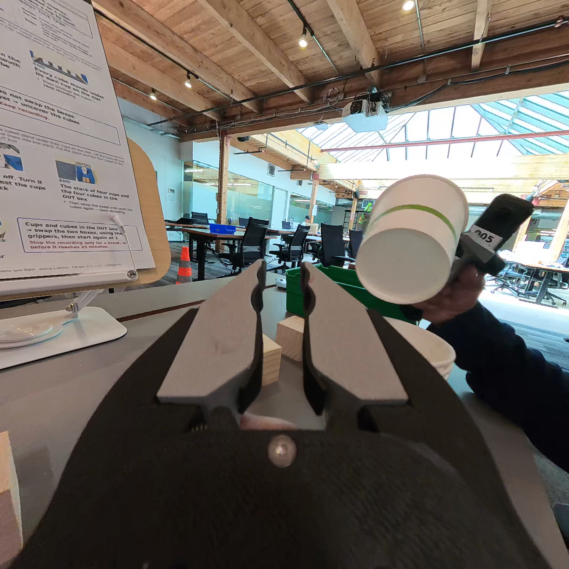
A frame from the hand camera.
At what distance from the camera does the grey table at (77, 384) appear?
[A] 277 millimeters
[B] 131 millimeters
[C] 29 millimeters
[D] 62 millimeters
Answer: [A] 277 millimeters
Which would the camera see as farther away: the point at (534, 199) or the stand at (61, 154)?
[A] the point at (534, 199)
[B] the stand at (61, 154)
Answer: [A] the point at (534, 199)
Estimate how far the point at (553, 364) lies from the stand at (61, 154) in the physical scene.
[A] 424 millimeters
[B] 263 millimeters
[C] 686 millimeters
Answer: [C] 686 millimeters
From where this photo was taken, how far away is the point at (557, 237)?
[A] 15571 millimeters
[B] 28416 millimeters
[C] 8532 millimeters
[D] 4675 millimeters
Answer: [D] 4675 millimeters
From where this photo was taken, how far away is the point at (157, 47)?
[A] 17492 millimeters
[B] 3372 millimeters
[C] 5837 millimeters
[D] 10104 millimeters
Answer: [B] 3372 millimeters
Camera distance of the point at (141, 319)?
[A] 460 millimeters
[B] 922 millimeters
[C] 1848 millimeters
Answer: [A] 460 millimeters
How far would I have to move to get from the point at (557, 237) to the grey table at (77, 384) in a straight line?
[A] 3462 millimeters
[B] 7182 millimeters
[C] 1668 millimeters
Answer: [B] 7182 millimeters
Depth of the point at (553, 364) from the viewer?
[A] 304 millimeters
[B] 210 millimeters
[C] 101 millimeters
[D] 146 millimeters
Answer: [A] 304 millimeters
